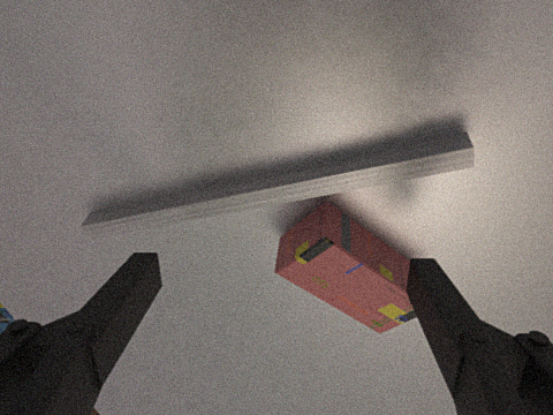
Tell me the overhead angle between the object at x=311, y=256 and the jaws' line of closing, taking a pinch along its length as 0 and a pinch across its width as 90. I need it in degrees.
40
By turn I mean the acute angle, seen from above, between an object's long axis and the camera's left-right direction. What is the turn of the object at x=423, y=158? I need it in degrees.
20
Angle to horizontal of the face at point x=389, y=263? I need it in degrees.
90
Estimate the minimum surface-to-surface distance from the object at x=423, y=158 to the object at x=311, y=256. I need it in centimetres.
1.0
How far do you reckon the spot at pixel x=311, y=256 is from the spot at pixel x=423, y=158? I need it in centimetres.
5.4
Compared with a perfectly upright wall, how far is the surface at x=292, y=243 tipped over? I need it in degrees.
0
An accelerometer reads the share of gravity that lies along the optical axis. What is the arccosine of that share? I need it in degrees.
43
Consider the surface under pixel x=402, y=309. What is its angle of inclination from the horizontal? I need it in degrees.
0
